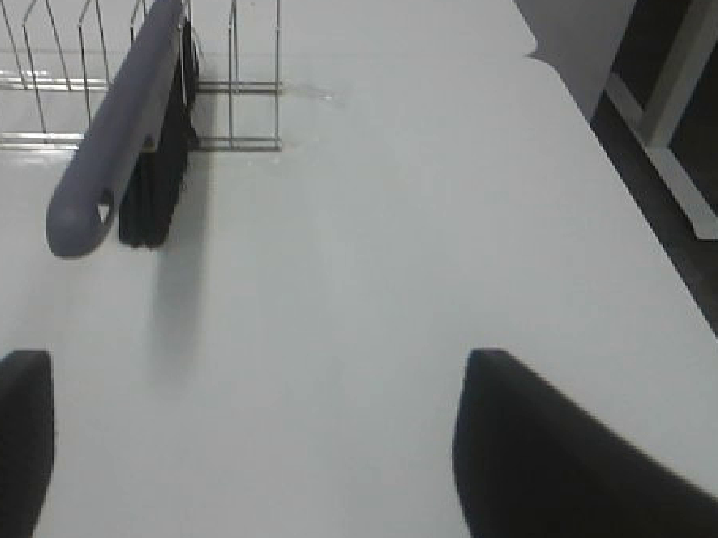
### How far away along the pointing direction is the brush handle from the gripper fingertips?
0.248m

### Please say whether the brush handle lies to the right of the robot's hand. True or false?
false

